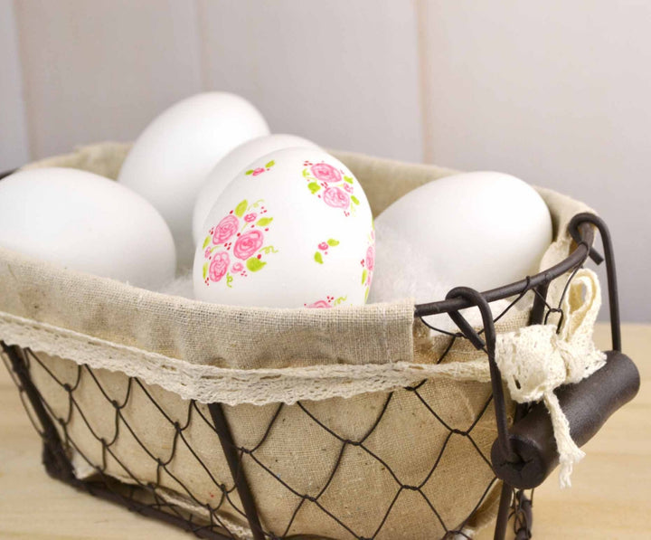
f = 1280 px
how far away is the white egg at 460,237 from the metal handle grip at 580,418 91 millimeters
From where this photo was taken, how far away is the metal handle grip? 345 millimeters
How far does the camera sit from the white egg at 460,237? 416 millimeters
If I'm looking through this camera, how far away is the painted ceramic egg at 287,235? 370 millimeters
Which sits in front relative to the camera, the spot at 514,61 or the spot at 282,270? the spot at 282,270
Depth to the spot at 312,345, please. 348 millimeters
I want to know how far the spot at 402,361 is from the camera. 346 millimeters
